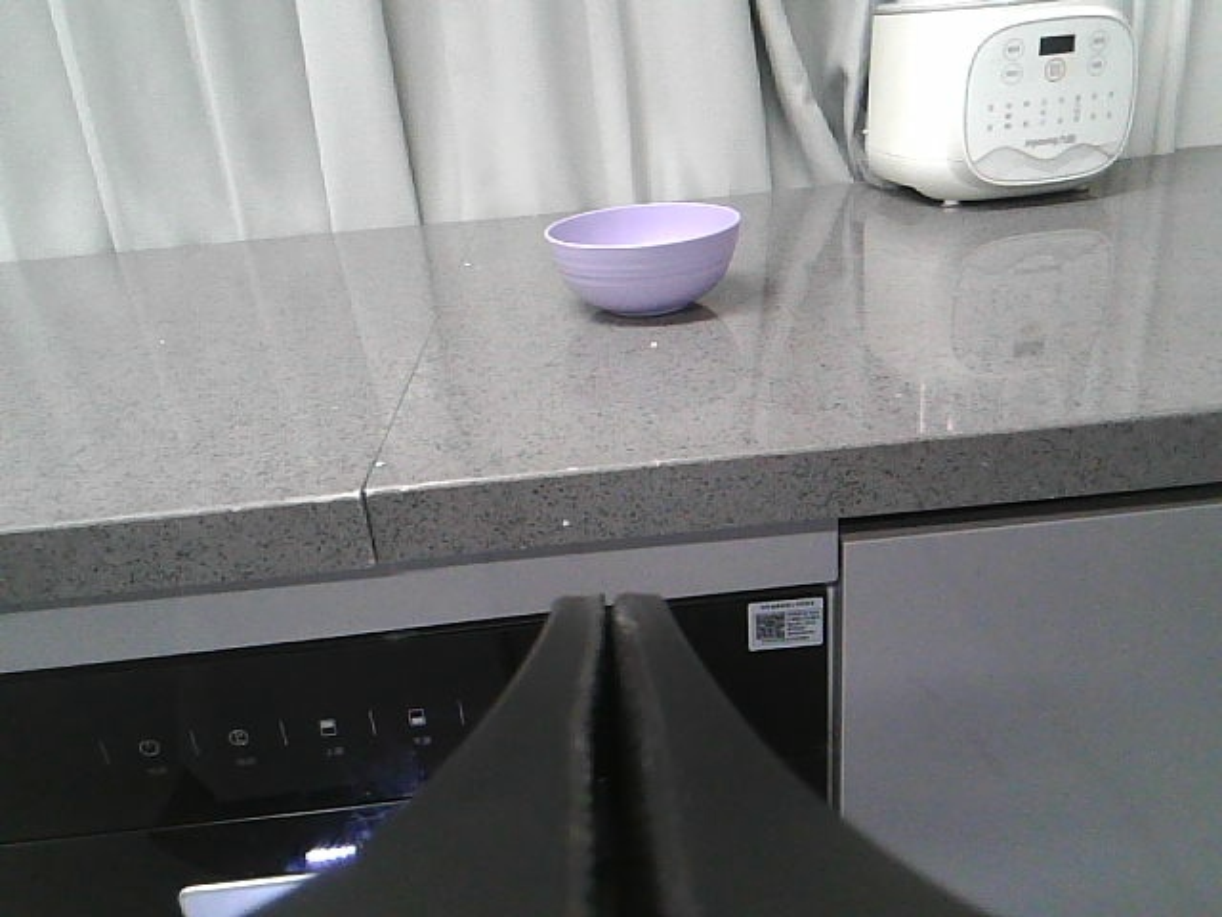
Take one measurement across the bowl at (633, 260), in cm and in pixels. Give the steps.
Physical size ≈ 11.3 cm
Endpoints: (558, 266), (732, 253)
Size in the image = sqrt((732 - 558)^2 + (266 - 253)^2) = 174 px
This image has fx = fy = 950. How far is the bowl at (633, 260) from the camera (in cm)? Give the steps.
Distance from the camera = focal length * physical size / size in the image = 950 * 11.3 / 174 = 61.7 cm
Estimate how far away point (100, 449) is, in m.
0.512
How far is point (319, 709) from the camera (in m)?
0.504
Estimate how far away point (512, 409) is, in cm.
51.5
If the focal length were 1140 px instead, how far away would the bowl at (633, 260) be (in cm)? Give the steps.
Distance from the camera = focal length * physical size / size in the image = 1140 * 11.3 / 174 = 74.0 cm
